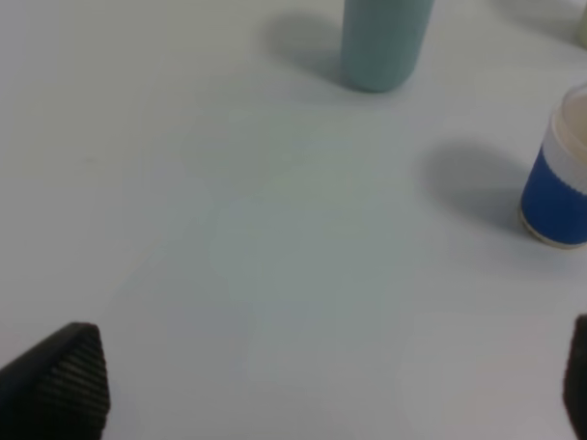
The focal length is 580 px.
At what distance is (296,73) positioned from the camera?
475mm

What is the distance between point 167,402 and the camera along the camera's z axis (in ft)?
0.989

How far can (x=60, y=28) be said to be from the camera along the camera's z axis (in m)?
0.499

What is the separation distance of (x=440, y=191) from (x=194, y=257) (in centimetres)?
17.2

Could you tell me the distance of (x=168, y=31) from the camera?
0.503 metres

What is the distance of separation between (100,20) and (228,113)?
0.528 ft

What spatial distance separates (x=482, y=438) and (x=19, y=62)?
1.402ft

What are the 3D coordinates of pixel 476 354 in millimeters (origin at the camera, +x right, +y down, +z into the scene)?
(102, 75, 326)

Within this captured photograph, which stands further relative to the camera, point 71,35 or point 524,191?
point 71,35

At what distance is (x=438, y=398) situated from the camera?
310mm

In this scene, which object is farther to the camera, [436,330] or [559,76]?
[559,76]

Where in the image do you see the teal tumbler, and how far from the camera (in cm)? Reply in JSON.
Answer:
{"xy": [382, 36], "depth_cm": 40.9}

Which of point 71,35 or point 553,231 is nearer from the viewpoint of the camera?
point 553,231

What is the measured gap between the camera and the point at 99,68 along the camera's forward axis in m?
0.470

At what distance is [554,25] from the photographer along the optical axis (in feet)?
1.743

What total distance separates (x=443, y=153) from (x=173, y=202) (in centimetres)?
19.4

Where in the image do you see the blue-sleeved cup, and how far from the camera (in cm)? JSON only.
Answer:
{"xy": [566, 177], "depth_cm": 31.9}

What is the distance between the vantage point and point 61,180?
0.394 m

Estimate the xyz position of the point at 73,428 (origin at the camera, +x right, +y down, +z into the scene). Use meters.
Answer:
(-0.041, 0.039, 0.111)
